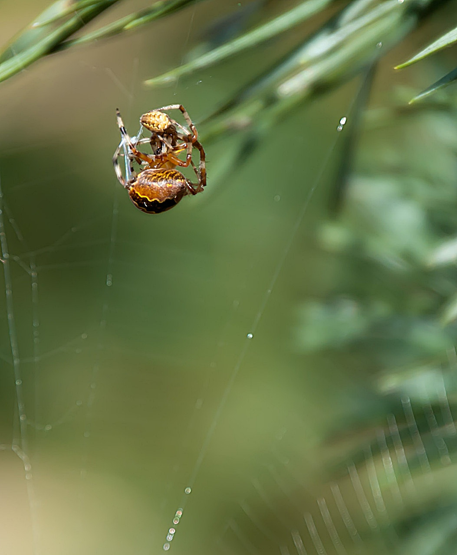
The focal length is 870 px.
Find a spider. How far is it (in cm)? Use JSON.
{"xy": [161, 161], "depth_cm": 11.7}
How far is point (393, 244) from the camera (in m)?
0.108
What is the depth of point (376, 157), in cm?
11.4
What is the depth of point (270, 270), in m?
0.172
